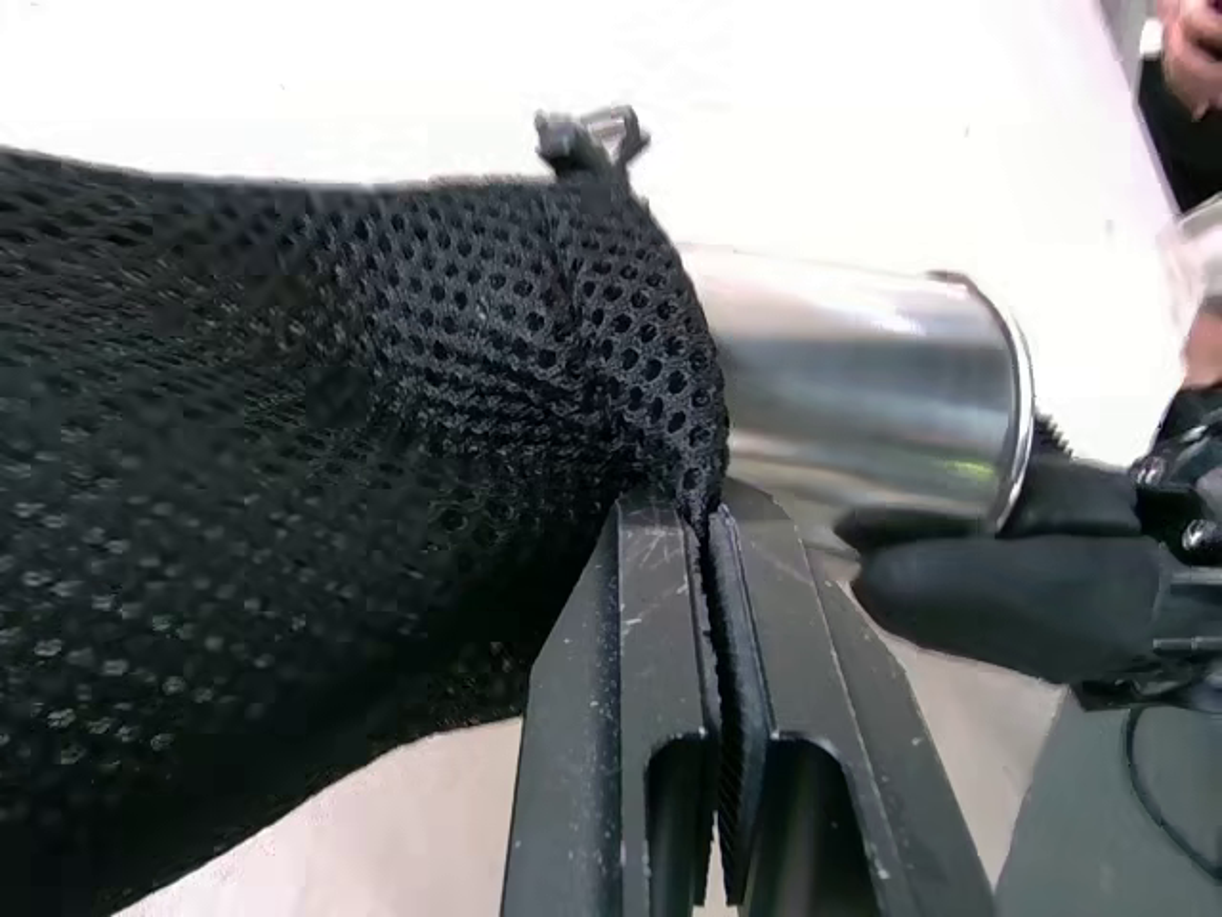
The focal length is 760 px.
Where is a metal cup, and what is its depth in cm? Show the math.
Pixel: (881, 386)
Edges: (832, 550), (864, 273)
Size in the image = √((864 - 832)² + (550 - 273)²) = 279 px
Real size ≈ 4.4 cm
Depth = focal length × real size / size in the image = 760 × 4.4 / 279 = 12.0 cm
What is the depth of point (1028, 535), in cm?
11.8
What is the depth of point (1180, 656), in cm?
11.9
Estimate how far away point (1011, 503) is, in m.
0.114
